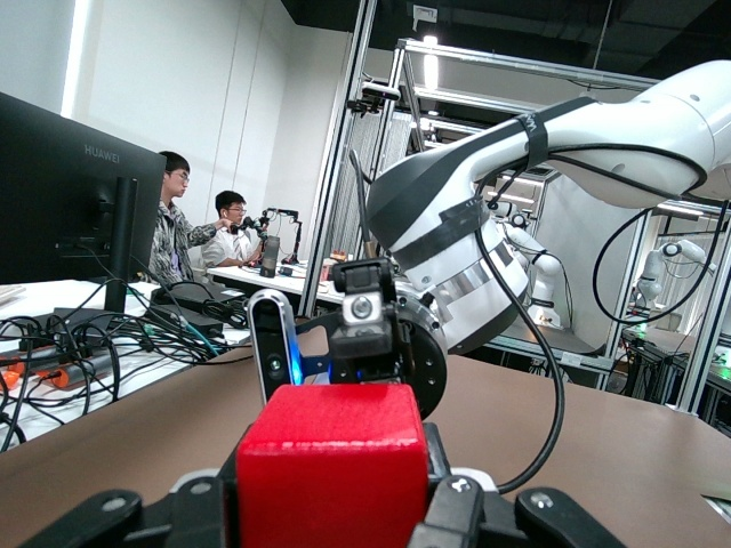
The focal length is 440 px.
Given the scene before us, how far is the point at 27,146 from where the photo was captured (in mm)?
764

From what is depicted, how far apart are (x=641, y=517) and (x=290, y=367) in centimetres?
64.2

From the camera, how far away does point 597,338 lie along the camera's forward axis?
2.044 m

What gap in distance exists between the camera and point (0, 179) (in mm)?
732

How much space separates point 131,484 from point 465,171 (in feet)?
1.561

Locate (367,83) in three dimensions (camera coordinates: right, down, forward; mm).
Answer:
(-5, -585, 1322)

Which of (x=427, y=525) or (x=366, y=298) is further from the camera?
(x=366, y=298)

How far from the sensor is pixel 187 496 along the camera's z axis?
111 mm

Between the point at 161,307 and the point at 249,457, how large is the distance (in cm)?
107.7

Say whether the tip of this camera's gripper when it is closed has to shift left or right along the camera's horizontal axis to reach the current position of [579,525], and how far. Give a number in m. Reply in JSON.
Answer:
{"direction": "right", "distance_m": 0.057}

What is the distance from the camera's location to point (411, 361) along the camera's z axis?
0.279 m

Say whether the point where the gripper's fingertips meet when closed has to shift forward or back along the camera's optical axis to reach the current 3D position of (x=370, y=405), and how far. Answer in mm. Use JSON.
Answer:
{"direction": "back", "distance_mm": 29}

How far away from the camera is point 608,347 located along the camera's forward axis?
1.924 m

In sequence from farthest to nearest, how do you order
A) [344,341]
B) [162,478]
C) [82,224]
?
[82,224]
[162,478]
[344,341]

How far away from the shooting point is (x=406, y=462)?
111 millimetres

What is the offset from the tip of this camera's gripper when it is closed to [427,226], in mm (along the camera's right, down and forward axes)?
(61, -108, 221)

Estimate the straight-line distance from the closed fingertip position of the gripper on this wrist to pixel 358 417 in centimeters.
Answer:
4.4

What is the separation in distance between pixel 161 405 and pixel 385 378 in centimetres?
56.7

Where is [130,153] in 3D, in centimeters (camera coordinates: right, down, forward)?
(-54.9, -28.9, 101.2)

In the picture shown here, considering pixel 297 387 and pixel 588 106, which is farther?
pixel 588 106

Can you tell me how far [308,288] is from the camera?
1.457 m

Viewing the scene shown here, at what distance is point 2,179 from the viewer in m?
0.734

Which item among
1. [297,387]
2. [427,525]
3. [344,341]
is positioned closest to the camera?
[427,525]

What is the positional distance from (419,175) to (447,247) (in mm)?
67

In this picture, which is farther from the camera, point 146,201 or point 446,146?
point 146,201

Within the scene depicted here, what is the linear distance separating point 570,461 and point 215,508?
824 millimetres

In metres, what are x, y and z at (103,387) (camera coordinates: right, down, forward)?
(-0.411, 0.168, 0.678)
